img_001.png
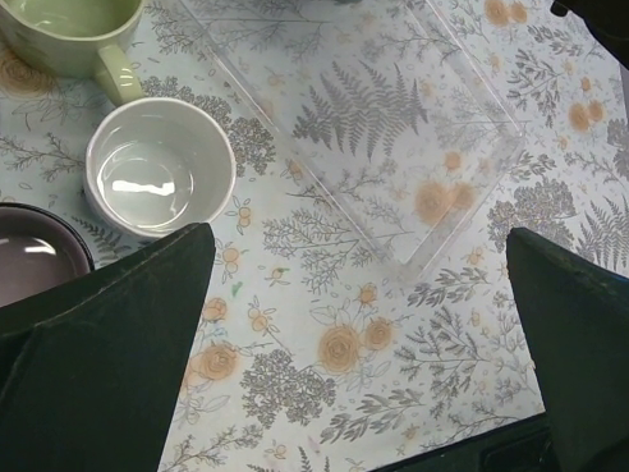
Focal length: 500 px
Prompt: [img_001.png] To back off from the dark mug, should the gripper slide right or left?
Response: Right

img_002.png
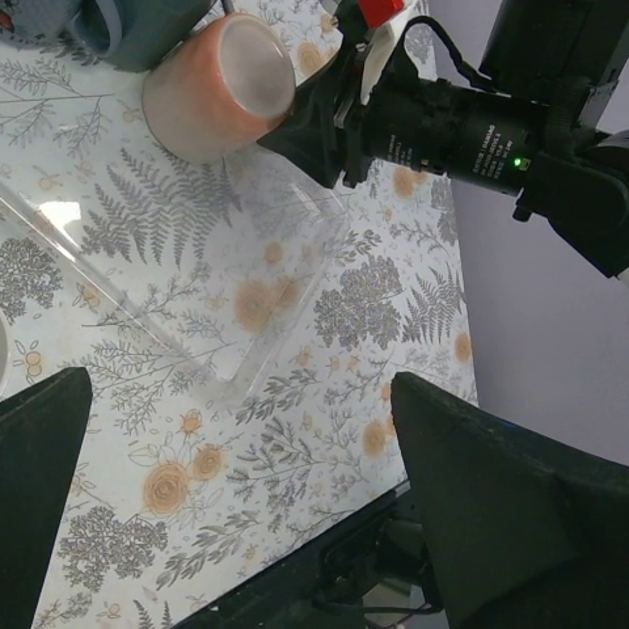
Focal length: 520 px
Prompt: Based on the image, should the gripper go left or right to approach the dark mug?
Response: Left

